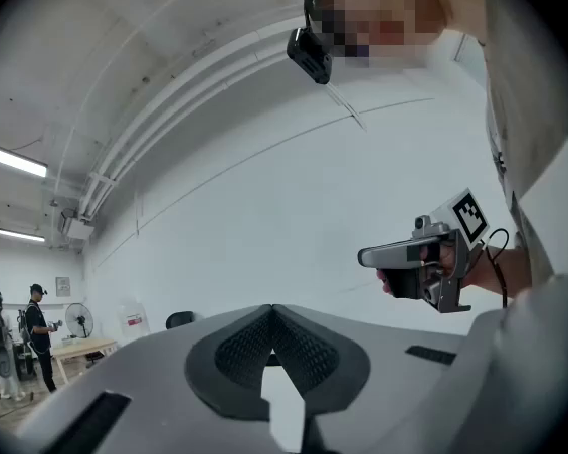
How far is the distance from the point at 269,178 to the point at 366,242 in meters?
0.709

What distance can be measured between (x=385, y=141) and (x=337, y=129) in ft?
1.091

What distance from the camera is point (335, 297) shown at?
76.5cm

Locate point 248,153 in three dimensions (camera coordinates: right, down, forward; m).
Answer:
(-0.258, -0.557, 1.056)

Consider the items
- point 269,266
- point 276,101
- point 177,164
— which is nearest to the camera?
point 269,266

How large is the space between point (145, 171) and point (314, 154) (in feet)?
6.676

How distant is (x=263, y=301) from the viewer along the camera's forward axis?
86.1 cm

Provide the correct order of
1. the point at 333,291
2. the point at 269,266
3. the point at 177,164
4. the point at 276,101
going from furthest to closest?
the point at 177,164 > the point at 276,101 > the point at 269,266 > the point at 333,291

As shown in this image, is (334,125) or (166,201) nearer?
(334,125)

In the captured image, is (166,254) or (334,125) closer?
(334,125)

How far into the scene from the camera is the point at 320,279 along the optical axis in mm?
802

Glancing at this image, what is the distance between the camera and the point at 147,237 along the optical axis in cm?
125.1

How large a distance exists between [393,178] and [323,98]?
2.719 ft

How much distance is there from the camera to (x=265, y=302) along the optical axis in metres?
0.857

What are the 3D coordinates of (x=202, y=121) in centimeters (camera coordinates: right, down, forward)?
(-84.0, -113.5, 129.3)

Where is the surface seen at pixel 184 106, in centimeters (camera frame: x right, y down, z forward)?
(-76.8, -96.6, 87.9)

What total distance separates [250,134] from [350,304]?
1.372 metres

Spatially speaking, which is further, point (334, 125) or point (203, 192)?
point (203, 192)

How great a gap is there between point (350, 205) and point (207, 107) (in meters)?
1.774

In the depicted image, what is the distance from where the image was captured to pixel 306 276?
2.708ft

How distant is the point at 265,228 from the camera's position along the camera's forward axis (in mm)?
933

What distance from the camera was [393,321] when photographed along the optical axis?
65.9 cm

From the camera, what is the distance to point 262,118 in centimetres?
109.6
